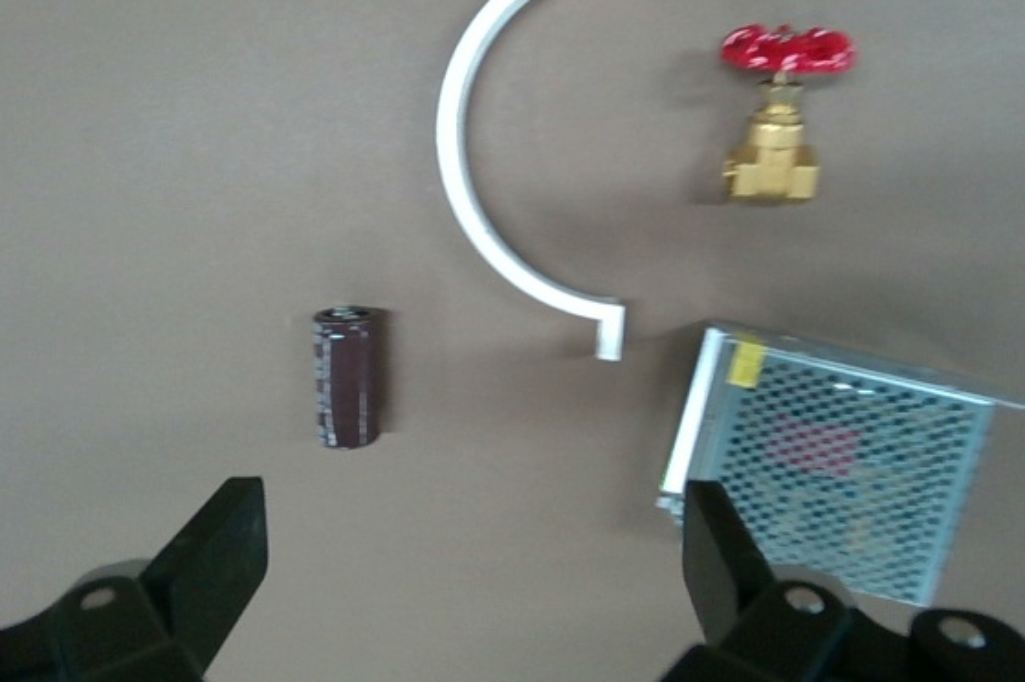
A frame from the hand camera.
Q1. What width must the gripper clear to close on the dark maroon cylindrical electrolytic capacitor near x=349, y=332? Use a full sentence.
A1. The true width of the dark maroon cylindrical electrolytic capacitor near x=349, y=332 is 1.1 inches.

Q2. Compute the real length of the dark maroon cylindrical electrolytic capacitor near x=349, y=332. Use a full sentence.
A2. Measured along its longest side, the dark maroon cylindrical electrolytic capacitor near x=349, y=332 is about 2.6 inches.

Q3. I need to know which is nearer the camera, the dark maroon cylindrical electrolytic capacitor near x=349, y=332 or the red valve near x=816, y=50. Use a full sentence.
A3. Between the dark maroon cylindrical electrolytic capacitor near x=349, y=332 and the red valve near x=816, y=50, the one closer to the camera is the red valve.

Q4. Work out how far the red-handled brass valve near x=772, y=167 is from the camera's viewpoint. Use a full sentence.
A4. The picture puts the red-handled brass valve near x=772, y=167 at a depth of 11.9 inches.

